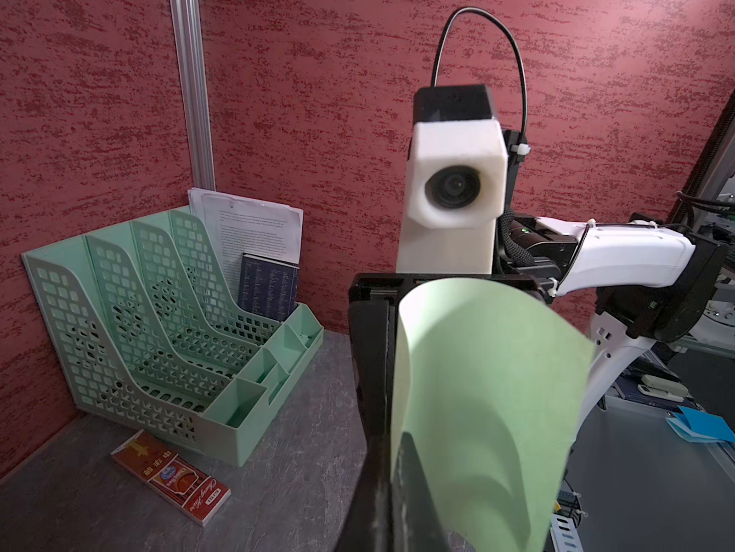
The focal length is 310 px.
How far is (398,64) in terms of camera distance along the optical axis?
0.58 meters

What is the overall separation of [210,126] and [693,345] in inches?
61.86

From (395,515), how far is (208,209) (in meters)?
0.76

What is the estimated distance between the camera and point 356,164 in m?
0.68

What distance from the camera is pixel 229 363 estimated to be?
2.256 feet

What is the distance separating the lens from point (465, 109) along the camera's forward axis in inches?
4.11

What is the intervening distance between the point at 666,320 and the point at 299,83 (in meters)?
0.70

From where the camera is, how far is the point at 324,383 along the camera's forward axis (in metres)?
0.69

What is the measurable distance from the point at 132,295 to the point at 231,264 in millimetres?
224

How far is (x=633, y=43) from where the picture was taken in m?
0.49

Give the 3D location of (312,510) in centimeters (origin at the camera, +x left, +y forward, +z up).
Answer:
(8.1, 47.8, -33.1)

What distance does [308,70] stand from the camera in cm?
62.4

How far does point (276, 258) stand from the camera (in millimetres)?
741

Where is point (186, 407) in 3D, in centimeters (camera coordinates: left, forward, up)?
(33.1, 60.2, -22.6)

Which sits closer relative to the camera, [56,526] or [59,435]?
[56,526]

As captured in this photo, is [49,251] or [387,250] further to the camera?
[387,250]

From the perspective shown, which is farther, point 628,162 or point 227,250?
point 227,250

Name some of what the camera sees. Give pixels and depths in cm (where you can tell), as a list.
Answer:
- sheet (489,383)
- red box (171,475): 49.0 cm
